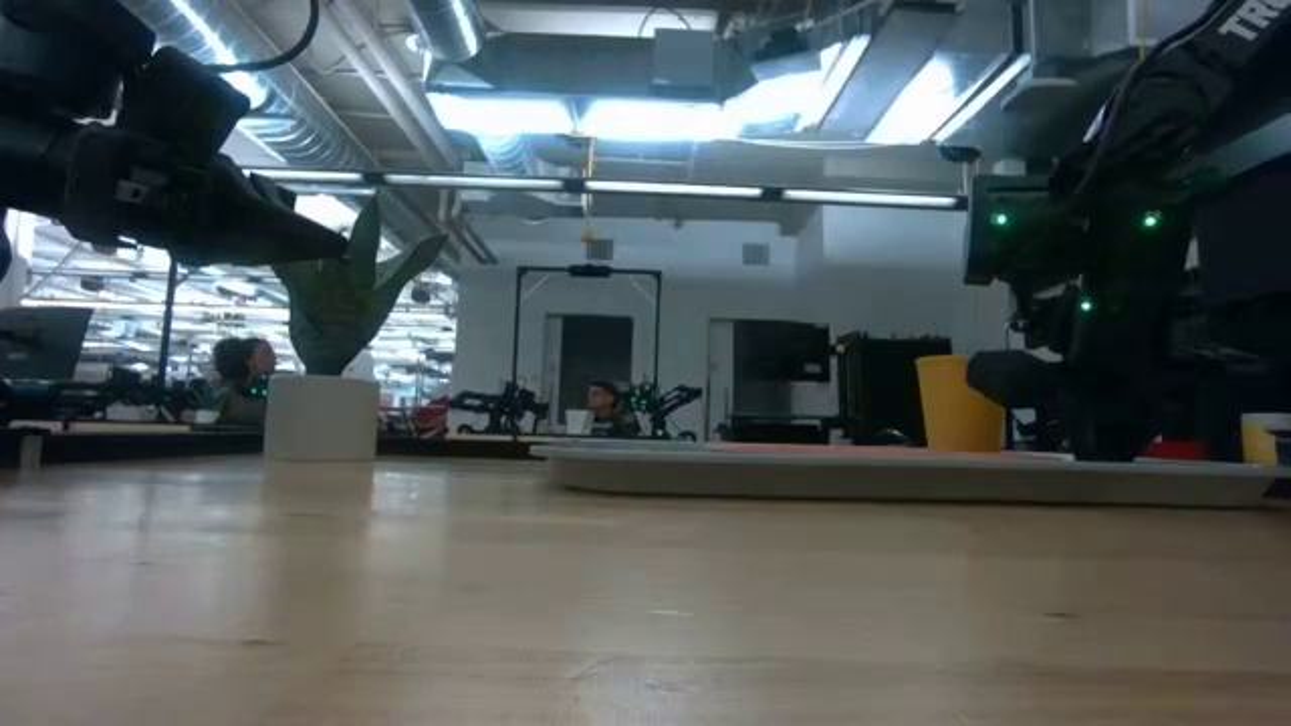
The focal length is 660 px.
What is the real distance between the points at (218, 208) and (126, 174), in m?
0.07
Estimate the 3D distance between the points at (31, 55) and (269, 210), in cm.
14.8
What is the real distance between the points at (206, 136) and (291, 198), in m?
0.08
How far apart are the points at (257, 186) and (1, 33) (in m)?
0.16
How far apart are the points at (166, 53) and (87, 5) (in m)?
0.06
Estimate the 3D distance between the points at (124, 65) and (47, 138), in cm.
7.0
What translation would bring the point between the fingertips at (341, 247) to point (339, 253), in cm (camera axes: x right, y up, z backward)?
0.0, -0.4, 0.3
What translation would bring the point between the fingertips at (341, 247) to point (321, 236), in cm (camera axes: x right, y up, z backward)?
-0.8, 0.5, 0.8
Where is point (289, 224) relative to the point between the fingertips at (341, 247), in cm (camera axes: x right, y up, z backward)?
-2.4, 1.1, 1.5
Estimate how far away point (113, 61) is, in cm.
39.4
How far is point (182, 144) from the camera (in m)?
0.39
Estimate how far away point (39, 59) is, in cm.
36.7
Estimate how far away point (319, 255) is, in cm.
40.0
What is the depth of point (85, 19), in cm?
37.8
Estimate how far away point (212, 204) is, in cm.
37.2
